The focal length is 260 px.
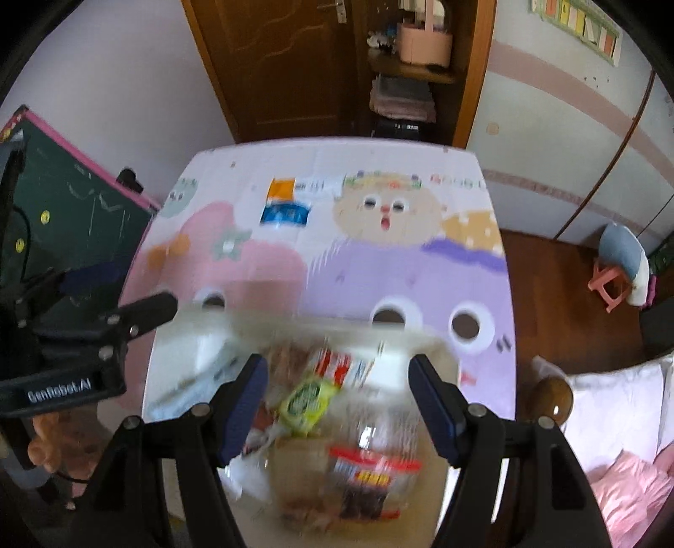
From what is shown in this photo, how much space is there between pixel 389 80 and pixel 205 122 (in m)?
1.034

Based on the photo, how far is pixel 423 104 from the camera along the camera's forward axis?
0.853 m

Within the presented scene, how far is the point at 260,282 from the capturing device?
1.148 feet

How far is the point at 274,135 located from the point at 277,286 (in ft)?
5.028

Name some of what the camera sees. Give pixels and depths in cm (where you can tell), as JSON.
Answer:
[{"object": "green chalkboard", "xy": [62, 218]}, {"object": "red-labelled pack", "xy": [370, 472], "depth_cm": 17.9}, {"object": "yellow-green pack", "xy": [310, 398], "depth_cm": 24.7}]

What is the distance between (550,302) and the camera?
0.950 metres

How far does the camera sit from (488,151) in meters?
0.734

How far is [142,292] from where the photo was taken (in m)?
0.367

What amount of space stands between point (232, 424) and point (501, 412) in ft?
1.029

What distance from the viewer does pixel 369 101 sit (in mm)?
1132

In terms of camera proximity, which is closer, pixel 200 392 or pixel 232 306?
pixel 200 392

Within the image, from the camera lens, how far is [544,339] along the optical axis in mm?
886

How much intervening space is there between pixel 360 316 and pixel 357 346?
5.2 centimetres

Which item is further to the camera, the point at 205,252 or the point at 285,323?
the point at 205,252

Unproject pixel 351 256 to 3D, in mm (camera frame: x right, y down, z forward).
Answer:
(18, -46, 352)

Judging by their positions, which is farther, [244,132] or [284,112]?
[244,132]

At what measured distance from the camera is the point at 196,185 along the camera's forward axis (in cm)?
46.4

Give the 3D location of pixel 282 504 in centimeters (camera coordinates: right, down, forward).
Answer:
(-5.8, 22.5, 19.7)
